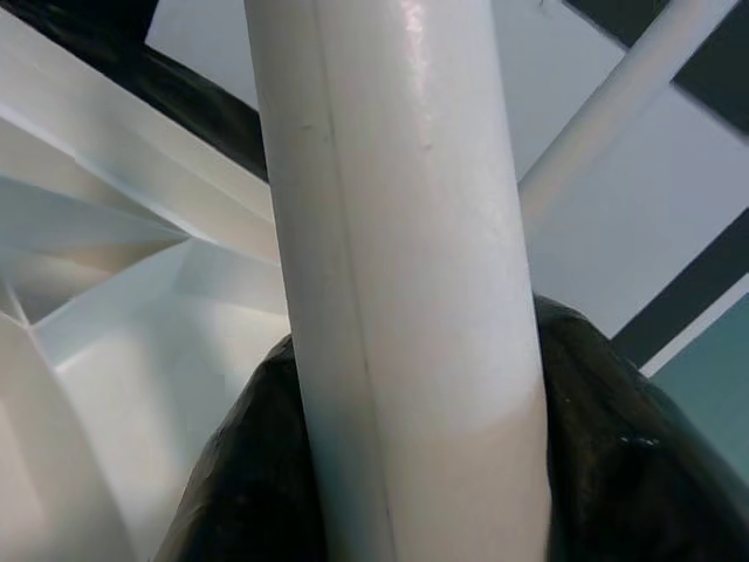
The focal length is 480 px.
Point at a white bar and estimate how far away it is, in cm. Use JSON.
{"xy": [396, 205], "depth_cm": 5.8}
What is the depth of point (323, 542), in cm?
6.1
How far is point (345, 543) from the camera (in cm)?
6.1
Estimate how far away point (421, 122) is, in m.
0.058
